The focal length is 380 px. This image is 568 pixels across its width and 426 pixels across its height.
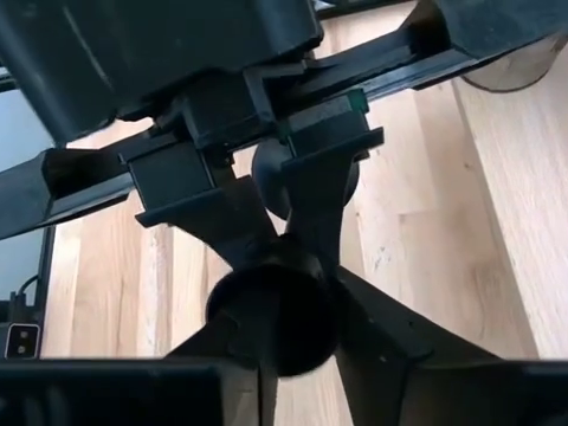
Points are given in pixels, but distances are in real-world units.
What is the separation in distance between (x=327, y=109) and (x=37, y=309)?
515 millimetres

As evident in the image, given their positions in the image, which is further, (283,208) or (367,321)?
(283,208)

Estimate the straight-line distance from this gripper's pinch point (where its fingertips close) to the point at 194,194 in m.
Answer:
0.040

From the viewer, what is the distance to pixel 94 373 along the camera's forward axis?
3.4 centimetres

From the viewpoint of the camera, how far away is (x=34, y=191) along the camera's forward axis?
0.373 feet

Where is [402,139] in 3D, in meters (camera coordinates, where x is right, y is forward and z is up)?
(0.148, 0.487, 0.093)

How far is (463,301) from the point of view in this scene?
1.354 ft

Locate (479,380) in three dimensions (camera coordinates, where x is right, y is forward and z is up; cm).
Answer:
(2.0, 4.0, -1.7)

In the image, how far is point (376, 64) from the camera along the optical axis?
0.117 meters

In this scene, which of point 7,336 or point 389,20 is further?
point 389,20

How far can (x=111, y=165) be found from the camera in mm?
125

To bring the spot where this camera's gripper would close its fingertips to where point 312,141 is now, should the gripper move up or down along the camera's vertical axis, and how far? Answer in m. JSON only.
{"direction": "up", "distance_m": 0.040}

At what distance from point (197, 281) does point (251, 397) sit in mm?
436

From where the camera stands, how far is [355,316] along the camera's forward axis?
0.079 meters

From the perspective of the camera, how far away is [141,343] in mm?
461

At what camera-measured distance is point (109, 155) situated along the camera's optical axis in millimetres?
126

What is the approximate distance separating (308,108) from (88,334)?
487 millimetres

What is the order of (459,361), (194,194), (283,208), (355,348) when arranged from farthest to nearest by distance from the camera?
1. (283,208)
2. (194,194)
3. (355,348)
4. (459,361)

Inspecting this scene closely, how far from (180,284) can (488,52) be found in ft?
1.441

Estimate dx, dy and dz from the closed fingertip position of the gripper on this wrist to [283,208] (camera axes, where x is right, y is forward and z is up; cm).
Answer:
(-0.5, 3.4, 2.1)

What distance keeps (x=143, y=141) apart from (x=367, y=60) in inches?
2.82

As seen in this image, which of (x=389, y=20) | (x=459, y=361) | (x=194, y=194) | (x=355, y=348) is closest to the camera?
(x=459, y=361)

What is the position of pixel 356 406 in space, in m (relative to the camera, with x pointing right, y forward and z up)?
(0.015, 0.080, -0.041)

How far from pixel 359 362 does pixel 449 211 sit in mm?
409

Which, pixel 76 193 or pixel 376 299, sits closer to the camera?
pixel 376 299

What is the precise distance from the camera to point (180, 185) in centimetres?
11.2

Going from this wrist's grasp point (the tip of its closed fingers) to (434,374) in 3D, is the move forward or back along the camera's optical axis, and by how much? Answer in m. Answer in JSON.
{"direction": "back", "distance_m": 0.059}
